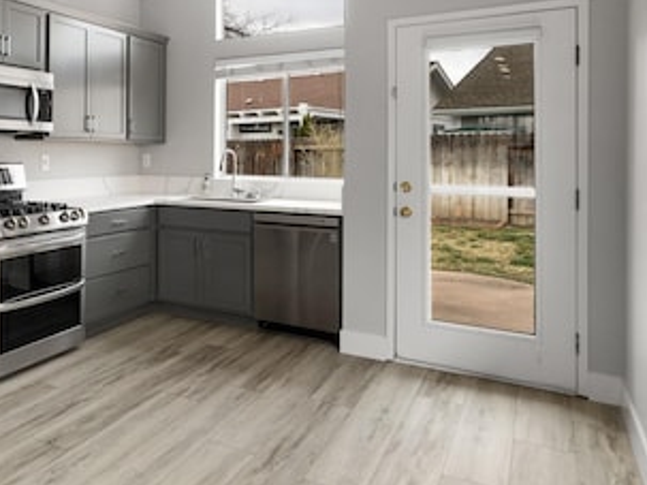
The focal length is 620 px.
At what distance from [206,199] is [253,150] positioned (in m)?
0.58

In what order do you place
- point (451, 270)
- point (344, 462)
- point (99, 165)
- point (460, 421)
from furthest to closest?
point (99, 165) → point (451, 270) → point (460, 421) → point (344, 462)

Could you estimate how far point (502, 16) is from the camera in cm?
357

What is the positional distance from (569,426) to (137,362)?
2.24m

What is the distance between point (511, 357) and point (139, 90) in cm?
322

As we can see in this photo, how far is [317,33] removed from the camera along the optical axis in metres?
4.71

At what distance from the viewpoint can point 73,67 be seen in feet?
13.2

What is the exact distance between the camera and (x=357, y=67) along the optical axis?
385cm

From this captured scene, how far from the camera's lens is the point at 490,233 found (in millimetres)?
3790

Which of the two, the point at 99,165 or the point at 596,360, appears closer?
the point at 596,360

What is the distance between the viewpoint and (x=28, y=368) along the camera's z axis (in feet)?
11.3

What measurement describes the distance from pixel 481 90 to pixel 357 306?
147cm

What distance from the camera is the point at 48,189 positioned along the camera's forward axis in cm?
428

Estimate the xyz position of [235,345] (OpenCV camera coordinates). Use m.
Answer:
(-0.60, 0.66, 4.16)

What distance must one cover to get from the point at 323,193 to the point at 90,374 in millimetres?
2228

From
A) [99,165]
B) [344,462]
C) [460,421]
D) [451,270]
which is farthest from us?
[99,165]

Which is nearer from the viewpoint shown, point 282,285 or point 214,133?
point 282,285

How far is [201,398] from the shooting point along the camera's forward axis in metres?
3.28

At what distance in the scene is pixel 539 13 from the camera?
352 centimetres

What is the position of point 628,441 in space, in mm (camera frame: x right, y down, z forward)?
(1278, 836, 3225)

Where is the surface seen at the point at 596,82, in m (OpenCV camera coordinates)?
(1.35, -0.84, 3.47)

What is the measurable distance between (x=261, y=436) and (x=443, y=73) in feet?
7.34

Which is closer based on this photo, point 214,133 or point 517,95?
point 517,95
